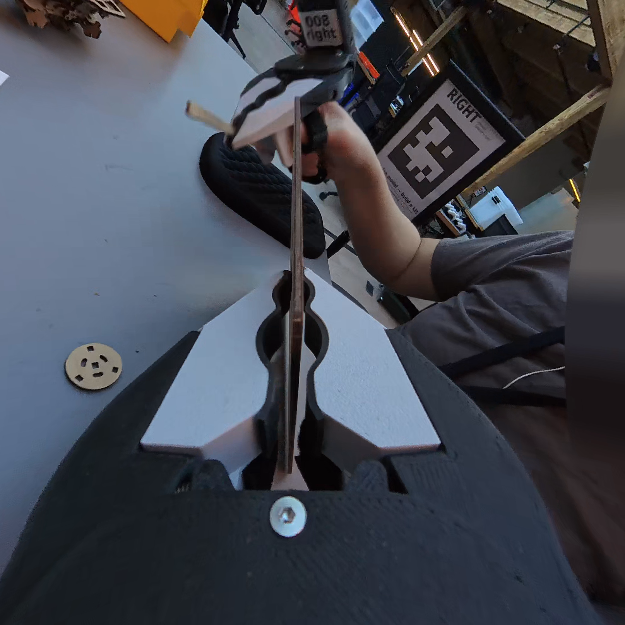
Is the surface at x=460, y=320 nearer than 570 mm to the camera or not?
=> yes
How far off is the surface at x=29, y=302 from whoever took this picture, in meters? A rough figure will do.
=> 0.15 m from the camera.
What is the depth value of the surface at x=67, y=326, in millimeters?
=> About 162 mm.
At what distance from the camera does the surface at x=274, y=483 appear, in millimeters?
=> It's roughly 210 mm from the lens.
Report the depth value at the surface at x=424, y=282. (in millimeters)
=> 492 mm.
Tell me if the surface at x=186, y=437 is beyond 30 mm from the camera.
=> yes
